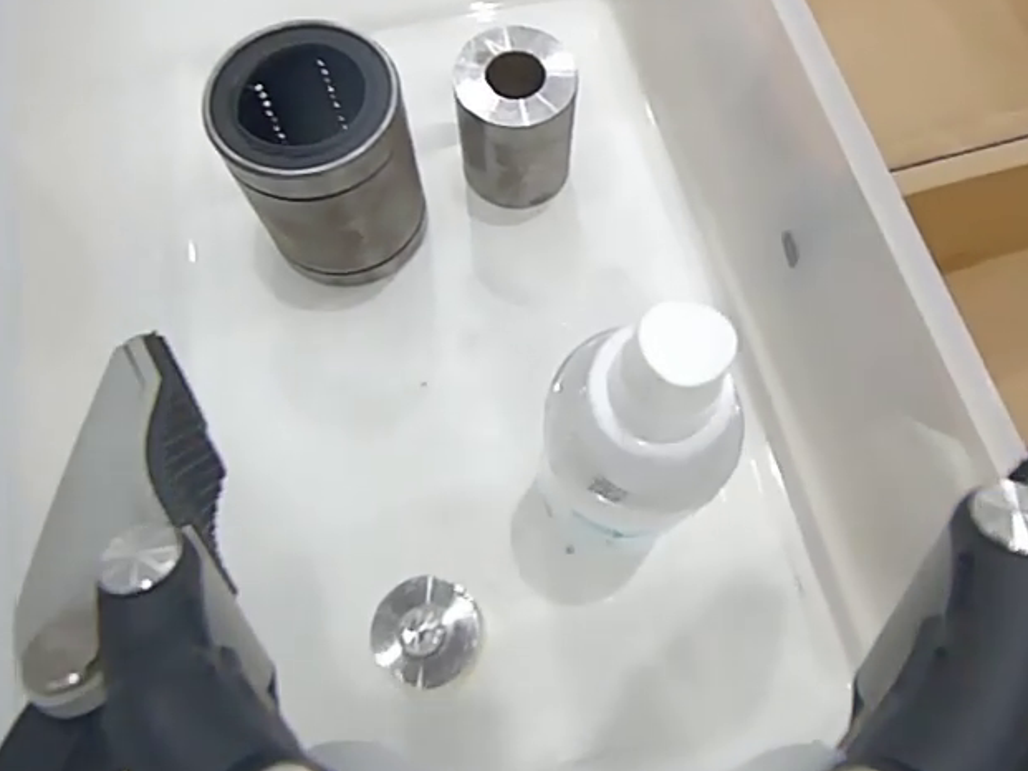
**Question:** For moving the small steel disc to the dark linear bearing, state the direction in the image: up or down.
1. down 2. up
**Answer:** 2.

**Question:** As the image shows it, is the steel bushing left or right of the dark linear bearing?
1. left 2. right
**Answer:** 2.

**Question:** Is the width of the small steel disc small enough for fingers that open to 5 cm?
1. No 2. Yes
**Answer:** 2.

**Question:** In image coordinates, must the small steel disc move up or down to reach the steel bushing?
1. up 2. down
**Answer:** 1.

